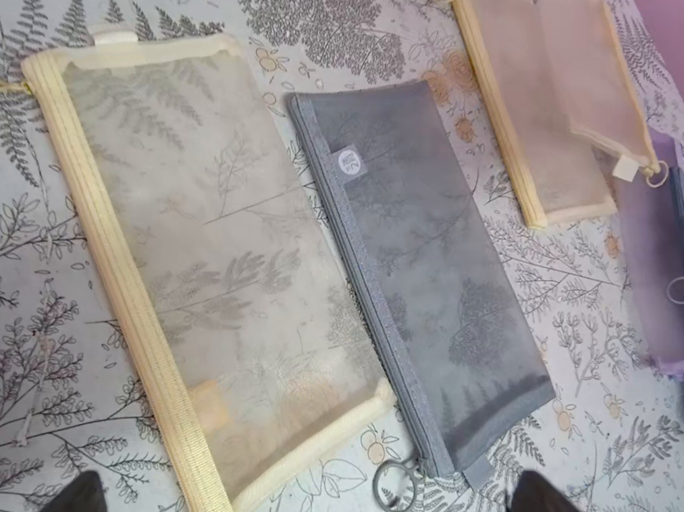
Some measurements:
### Tell the distance of the fingers tips to the grey-lilac pouch at column 436, row 295. Measure in centimetres. No need to be exact.
Looks like 22 cm.

### if the hand moves 30 cm straight ahead, does it still fall short of the cream pouch at column 252, row 352
True or false?
False.

### How far to the left or right of where the gripper is pointing is the cream pouch at column 252, row 352? Measure in centimetres. No need to be exact.
3 cm to the left, more or less.

